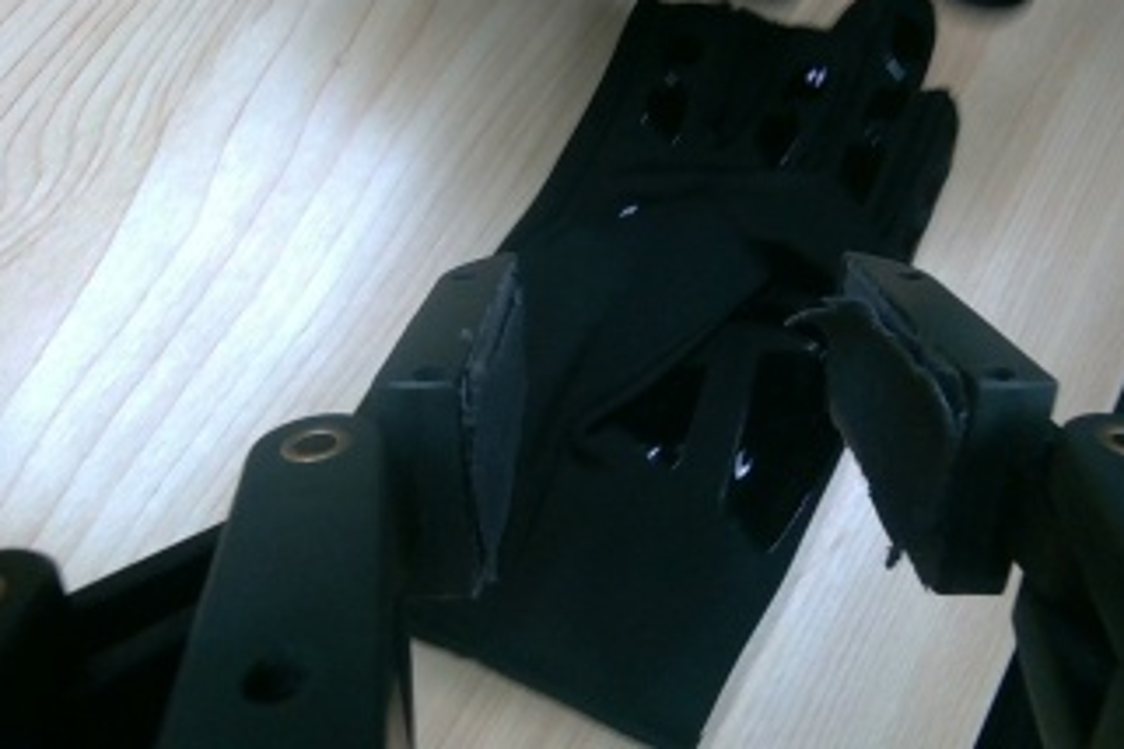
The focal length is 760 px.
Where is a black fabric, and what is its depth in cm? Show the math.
Pixel: (754, 162)
Opposite edges: (540, 688), (793, 28)
Size in pixels = sqrt((793 - 540)**2 + (688 - 28)**2) = 707 px
Real size ~ 17.9 cm
Distance = focal length * real size / size in pixels = 760 * 17.9 / 707 = 19.2 cm
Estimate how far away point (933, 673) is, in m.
0.186
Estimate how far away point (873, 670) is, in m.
0.184
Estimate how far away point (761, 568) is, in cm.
16.5
